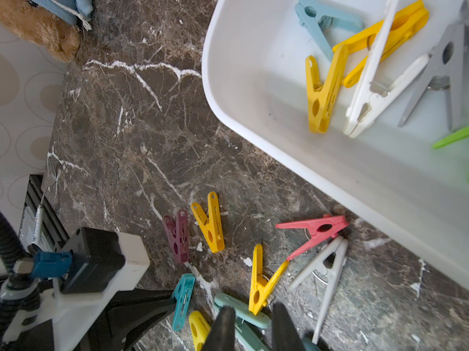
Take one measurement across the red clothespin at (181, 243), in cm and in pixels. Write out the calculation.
Actual size ≈ 4.5 cm
Endpoints: (175, 221), (187, 261)
Size in the image = sqrt((187 - 175)^2 + (261 - 221)^2) = 42 px
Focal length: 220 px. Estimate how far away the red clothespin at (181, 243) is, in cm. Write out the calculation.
Distance from the camera = focal length * actual size / size in the image = 220 * 4.5 / 42 = 23.6 cm
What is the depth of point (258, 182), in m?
0.204
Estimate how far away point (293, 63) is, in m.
0.184
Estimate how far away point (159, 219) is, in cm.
27.6
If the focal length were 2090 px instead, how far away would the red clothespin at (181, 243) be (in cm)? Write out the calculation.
Distance from the camera = focal length * actual size / size in the image = 2090 * 4.5 / 42 = 223.9 cm
